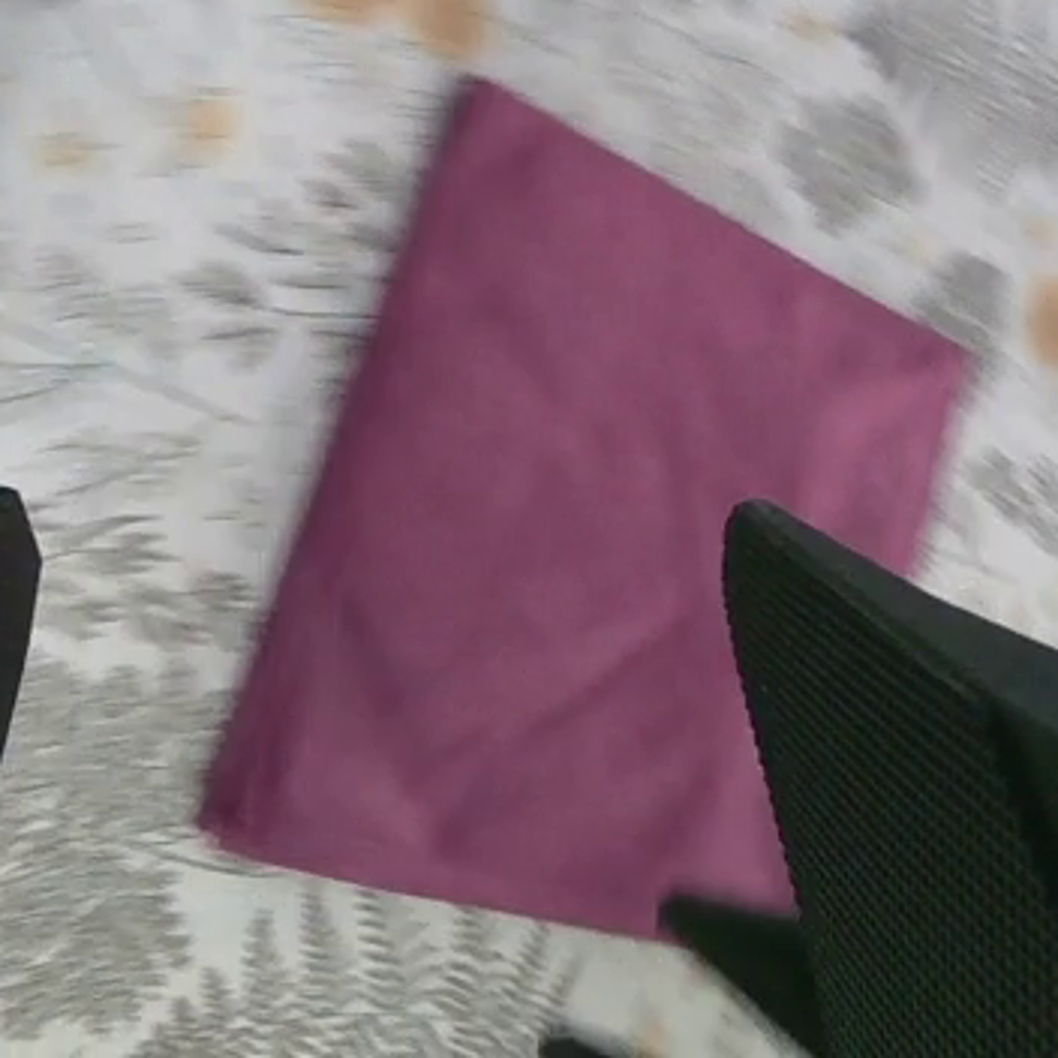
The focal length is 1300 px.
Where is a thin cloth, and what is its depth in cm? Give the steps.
Location: (623, 374)
Edge pixels: (477, 902), (725, 222)
Size in the image = √((725 − 477)² + (902 − 222)²) = 724 px
True size ≈ 24.3 cm
Depth = focal length × true size ÷ size in the image = 1300 × 24.3 ÷ 724 = 43.6 cm
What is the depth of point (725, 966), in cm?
28.9
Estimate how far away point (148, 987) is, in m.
0.36
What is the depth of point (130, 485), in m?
0.36
